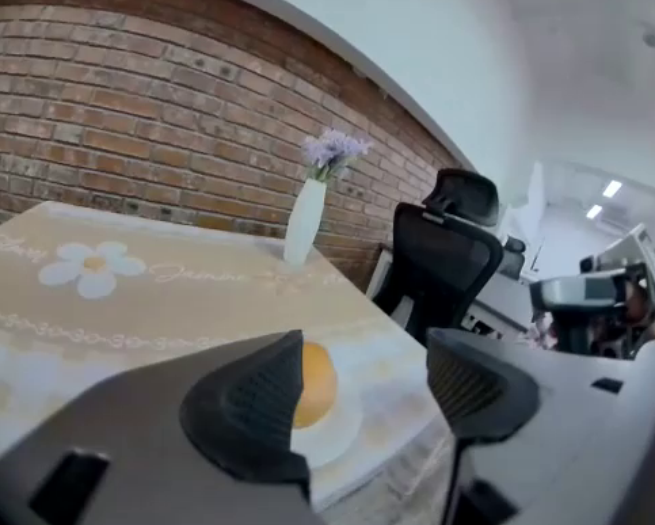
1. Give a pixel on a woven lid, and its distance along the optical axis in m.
I don't see the woven lid anywhere in the frame.
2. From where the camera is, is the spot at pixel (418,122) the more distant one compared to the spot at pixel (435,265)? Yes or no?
Yes.
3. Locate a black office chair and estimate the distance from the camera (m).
(442,248), 0.683 m
